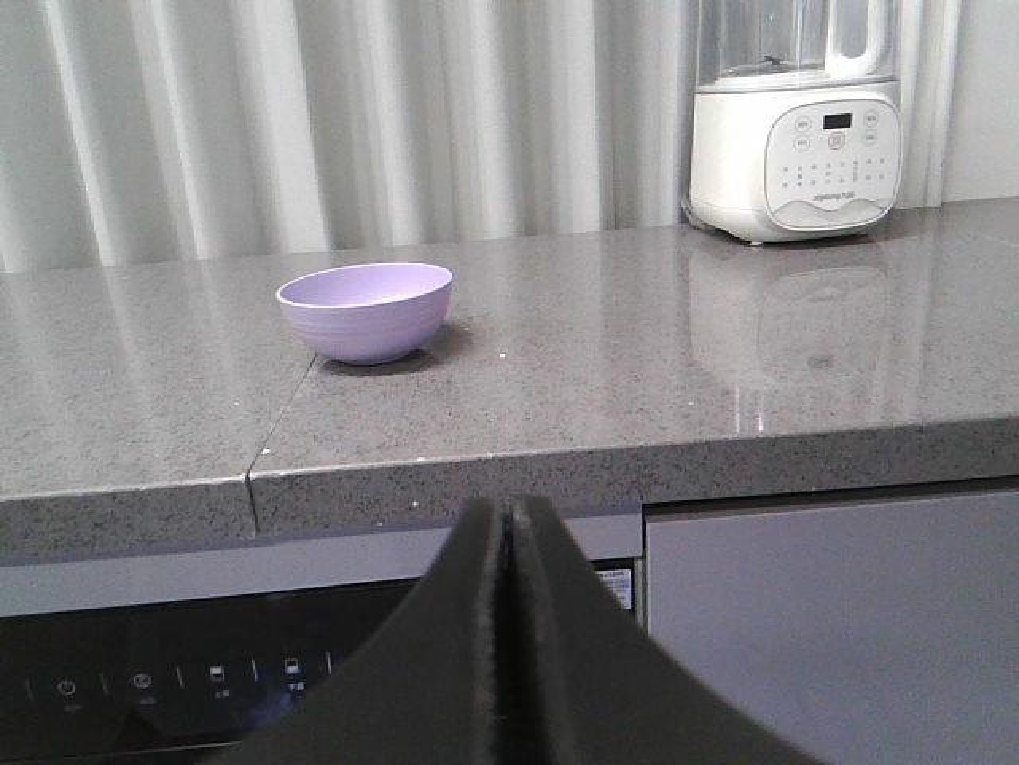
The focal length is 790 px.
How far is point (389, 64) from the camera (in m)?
0.987
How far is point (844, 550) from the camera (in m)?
0.499
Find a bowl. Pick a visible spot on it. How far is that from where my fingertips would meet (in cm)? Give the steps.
Where the fingertips would meet: pixel (509, 554), depth ≈ 12.0 cm
Bowl: pixel (370, 311), depth ≈ 55.8 cm
Ahead = object depth − fingertip depth = 55.8 − 12.0 = 43.8 cm
Right of the fingertips ≈ -9.8 cm
Down from the fingertips ≈ -6.3 cm
Total distance = √(ahead² + right² + down²) = √(43.8² + (-9.8)² + (-6.3)²) = 45.3 cm
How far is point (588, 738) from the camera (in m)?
0.061
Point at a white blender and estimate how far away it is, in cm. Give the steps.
Position in the image: (798, 131)
Edges: (694, 121), (898, 121)
Size in the image = 898 − 694 = 204 px
Real size ≈ 21.9 cm
Distance from the camera = focal length × real size ÷ size in the image = 790 × 21.9 ÷ 204 = 84.8 cm
